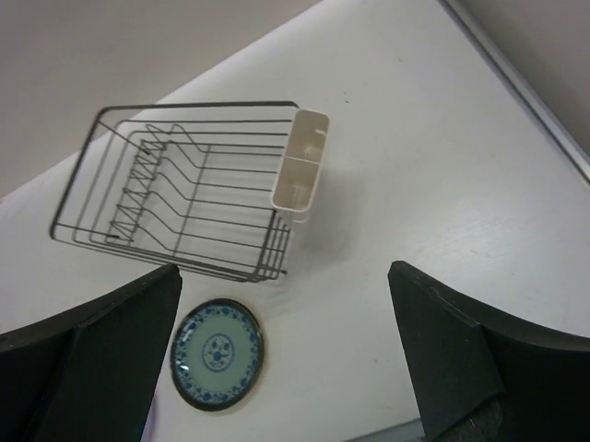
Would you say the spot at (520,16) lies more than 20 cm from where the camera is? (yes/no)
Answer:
yes
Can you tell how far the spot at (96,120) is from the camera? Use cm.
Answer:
71.9 cm
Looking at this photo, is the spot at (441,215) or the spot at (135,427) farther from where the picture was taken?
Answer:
the spot at (441,215)
